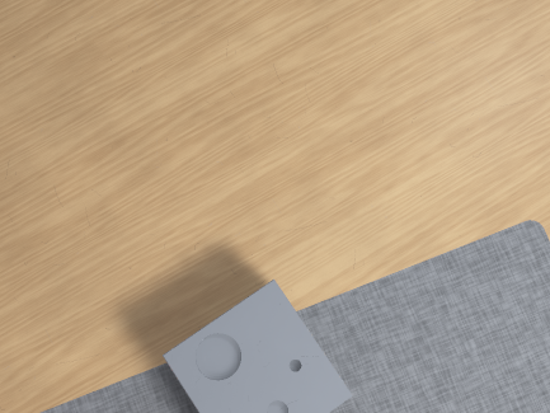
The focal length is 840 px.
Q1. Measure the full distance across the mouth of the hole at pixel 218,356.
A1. 3 centimeters.

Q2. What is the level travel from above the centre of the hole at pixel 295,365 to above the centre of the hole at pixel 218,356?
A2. 5 centimeters.

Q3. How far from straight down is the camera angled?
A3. 10 deg.

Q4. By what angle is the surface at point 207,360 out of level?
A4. 0 deg.

